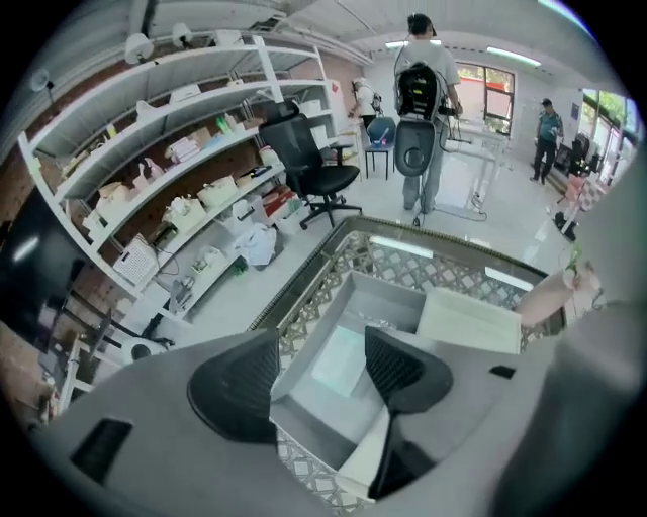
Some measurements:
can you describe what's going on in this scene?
it's a fisheye view of a bright workshop-like room, with black gripper fingers over an open, pale box on a patterned surface. long white shelves full of assorted items line the left side, with a wheeled chair in front of them. a few people are standing further back, near some tables and windows.
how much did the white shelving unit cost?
i can't tell its price from a photo.
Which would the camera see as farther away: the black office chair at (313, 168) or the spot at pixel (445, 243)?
black office chair at (313, 168)
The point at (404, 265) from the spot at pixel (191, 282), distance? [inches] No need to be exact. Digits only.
64
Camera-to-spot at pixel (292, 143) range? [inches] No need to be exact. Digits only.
45
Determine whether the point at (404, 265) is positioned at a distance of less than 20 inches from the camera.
Yes.
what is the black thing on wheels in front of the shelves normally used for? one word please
sitting
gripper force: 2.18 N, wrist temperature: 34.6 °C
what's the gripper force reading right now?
it's 2.18 N
